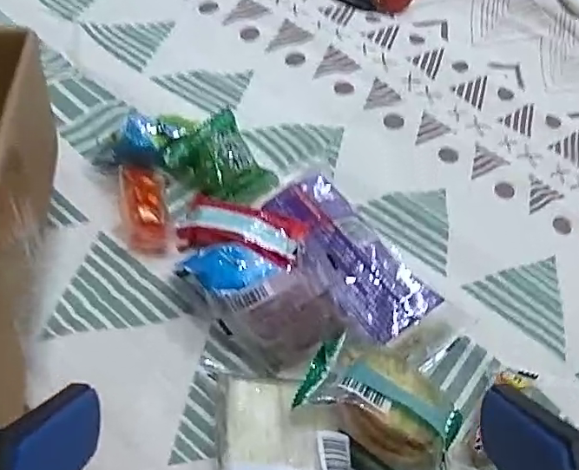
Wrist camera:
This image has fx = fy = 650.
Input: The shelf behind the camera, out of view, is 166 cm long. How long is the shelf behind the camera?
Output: 166 cm
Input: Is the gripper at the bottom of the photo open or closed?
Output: The gripper is open, with its two blue fingers wide apart.
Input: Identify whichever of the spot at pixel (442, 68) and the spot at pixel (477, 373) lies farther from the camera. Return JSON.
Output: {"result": "spot at pixel (442, 68)"}
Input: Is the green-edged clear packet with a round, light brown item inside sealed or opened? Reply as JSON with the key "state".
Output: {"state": "sealed"}
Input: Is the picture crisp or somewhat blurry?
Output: It is somewhat blurry, with soft detail on the wrappers.
